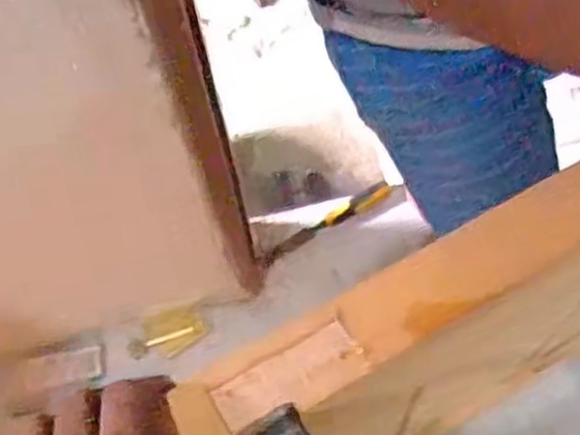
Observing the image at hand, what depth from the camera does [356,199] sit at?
127.2cm

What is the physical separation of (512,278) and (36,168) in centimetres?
90.6

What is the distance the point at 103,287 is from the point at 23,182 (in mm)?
204

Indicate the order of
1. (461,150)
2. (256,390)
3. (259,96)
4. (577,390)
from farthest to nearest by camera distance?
(259,96) → (577,390) → (461,150) → (256,390)

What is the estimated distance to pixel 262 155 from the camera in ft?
4.903

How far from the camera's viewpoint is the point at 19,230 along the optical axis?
1173 millimetres

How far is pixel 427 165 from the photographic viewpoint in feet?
2.203

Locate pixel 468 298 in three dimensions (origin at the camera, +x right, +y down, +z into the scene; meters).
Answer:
(0.096, 0.044, 0.411)

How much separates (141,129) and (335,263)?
0.379 m

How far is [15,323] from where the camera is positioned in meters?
1.191

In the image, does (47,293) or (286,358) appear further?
(47,293)

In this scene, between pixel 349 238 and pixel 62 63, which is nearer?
pixel 62 63

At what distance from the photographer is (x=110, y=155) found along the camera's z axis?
3.924 ft

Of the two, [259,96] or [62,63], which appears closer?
[62,63]

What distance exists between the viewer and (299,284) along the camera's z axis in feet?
4.214

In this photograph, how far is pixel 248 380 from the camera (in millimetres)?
393

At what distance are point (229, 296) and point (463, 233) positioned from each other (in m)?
0.886

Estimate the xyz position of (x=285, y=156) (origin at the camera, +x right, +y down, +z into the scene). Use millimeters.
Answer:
(-8, -118, 1498)

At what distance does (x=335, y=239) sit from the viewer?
1.279 meters

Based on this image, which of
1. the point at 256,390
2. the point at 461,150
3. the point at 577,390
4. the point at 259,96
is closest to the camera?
the point at 256,390

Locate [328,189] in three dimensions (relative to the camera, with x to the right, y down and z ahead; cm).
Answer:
(7.7, -5.6, 150.7)

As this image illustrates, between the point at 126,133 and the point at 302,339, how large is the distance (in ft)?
2.788

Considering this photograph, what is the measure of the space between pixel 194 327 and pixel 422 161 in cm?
67.6
